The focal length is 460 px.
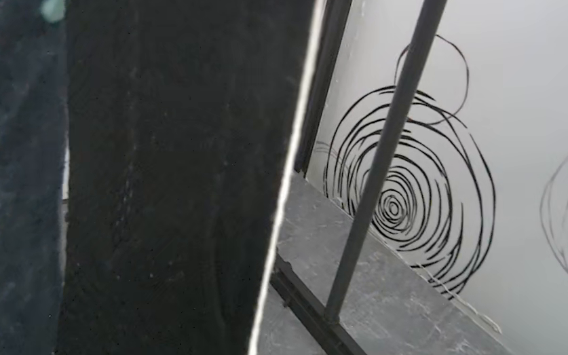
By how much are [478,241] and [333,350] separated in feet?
0.91

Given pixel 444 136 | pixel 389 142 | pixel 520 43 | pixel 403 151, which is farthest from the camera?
pixel 403 151

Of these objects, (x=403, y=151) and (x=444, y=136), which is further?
(x=403, y=151)

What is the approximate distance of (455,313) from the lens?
62.5 centimetres

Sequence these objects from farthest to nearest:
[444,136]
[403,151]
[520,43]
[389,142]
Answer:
[403,151] → [444,136] → [520,43] → [389,142]

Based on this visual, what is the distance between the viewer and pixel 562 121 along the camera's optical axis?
0.58 meters

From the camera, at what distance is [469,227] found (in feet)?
2.24

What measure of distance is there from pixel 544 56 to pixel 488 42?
0.226 feet

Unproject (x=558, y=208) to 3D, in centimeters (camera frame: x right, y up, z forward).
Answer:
(30.3, -3.5, 59.3)

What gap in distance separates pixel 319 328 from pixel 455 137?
0.33 metres

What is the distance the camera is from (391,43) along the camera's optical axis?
2.459 feet

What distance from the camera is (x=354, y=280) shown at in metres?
0.63

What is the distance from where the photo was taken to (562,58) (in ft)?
1.88

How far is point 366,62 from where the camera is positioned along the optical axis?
2.599 feet

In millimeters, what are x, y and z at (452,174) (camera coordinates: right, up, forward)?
(224, 2, 696)

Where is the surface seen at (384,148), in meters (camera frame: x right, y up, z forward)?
(0.082, 0.022, 0.425)

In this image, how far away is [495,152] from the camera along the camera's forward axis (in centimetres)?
64.5

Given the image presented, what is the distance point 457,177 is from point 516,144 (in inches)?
3.44

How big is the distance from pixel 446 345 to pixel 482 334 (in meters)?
0.06

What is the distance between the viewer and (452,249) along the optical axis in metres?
0.71

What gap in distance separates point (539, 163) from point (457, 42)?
7.11 inches

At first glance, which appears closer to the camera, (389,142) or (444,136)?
(389,142)

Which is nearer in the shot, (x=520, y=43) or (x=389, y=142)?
(x=389, y=142)
